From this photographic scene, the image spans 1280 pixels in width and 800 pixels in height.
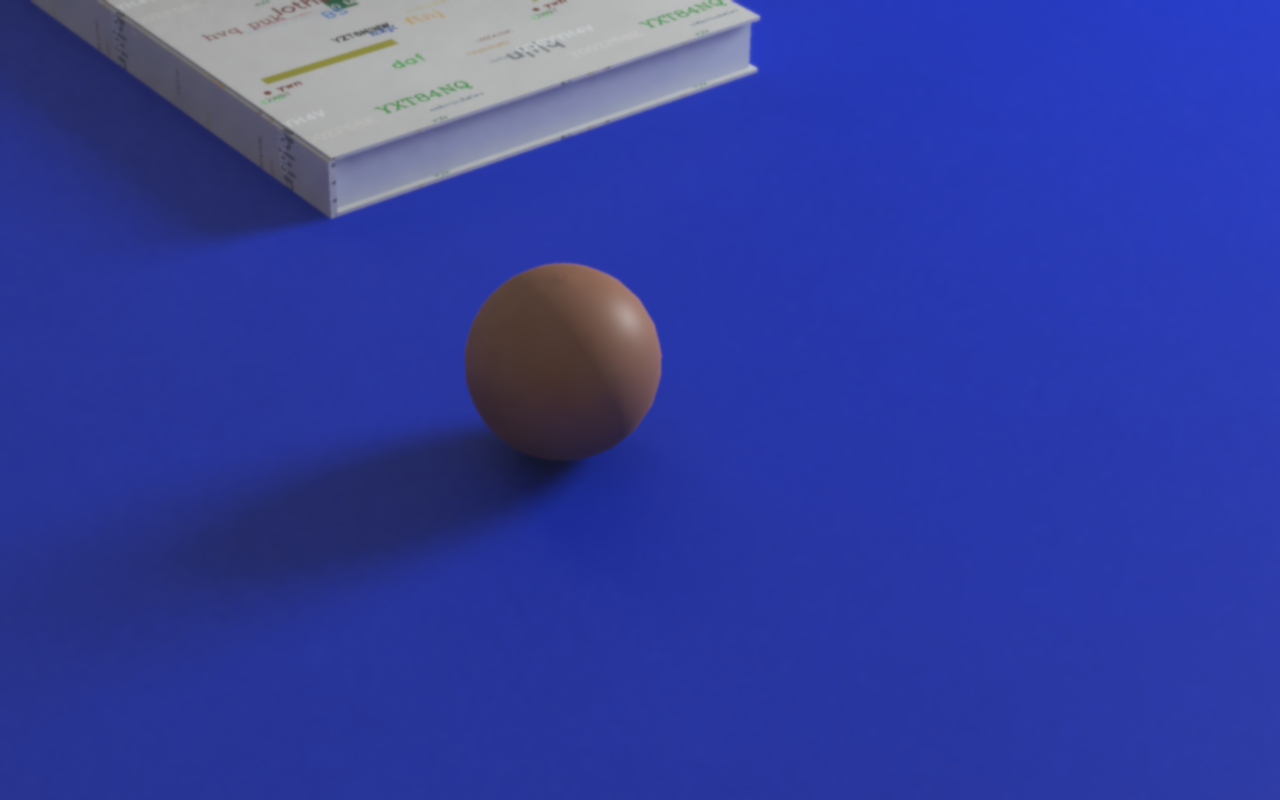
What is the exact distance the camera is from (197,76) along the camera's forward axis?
28.51 inches

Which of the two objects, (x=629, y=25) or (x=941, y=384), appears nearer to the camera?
(x=941, y=384)

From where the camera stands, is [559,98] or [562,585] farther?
[559,98]

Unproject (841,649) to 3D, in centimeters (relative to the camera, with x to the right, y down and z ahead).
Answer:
(4.0, 5.0, 54.7)

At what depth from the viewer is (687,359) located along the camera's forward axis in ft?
2.090

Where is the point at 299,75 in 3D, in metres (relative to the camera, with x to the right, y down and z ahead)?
(-0.089, -0.085, 0.720)

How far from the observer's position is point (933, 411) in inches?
24.42

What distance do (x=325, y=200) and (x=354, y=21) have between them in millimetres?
79

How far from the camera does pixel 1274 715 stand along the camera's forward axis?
53.2 cm

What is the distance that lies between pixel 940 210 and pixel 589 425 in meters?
0.157

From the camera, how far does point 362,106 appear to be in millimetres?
705

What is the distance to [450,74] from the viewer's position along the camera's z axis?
72.2 cm

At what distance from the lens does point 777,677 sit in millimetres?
539

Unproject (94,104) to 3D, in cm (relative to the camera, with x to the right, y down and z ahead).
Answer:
(-14.8, -8.0, 74.1)

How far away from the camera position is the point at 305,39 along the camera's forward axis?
29.05 inches

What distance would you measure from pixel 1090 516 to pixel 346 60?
0.827ft

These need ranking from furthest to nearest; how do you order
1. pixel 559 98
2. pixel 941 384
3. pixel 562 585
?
pixel 559 98, pixel 941 384, pixel 562 585

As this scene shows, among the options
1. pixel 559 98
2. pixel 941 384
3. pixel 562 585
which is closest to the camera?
pixel 562 585

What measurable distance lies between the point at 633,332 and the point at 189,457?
0.103 m

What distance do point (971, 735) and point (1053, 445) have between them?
0.104 m

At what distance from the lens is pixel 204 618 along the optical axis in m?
0.552

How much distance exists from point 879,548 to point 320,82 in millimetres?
225
